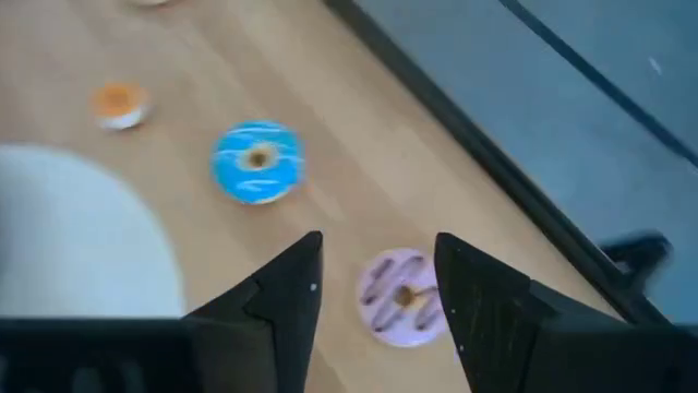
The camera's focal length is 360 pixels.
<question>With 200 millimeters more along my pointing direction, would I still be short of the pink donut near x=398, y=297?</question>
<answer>no</answer>
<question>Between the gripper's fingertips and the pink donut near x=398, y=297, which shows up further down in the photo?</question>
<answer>the pink donut near x=398, y=297</answer>
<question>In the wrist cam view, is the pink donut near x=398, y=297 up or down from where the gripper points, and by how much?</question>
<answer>129 millimeters down</answer>
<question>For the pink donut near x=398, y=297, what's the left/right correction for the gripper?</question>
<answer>32 millimeters right</answer>
